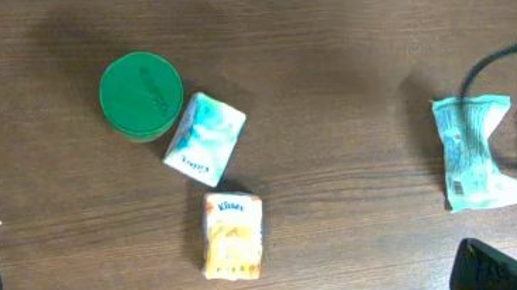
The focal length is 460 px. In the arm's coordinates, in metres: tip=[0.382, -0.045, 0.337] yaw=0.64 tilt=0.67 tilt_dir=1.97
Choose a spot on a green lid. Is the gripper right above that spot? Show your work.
Green lid: at (141, 90)
Going straight down, the gripper lands at: (158, 210)
Gap right in the picture ≈ -0.020 m
Gap up in the picture ≈ 0.095 m
Picture right, in the arm's axes = (cos(yaw), sin(yaw)) = (cos(0.64), sin(0.64)) = (0.802, 0.597)
Picture up, in the arm's axes = (-sin(yaw), cos(yaw)) = (-0.597, 0.802)
Move = gap right * picture right + gap up * picture up = -0.020 * (0.802, 0.597) + 0.095 * (-0.597, 0.802) = (-0.073, 0.064) m
Target = tip + move = (0.382, -0.045) + (-0.073, 0.064) = (0.309, 0.019) m
Distance to move = sqrt((-0.073)^2 + 0.064^2) = 0.097 m
Lined up (within 0.02 m)? 0.097 >= 0.02, so no
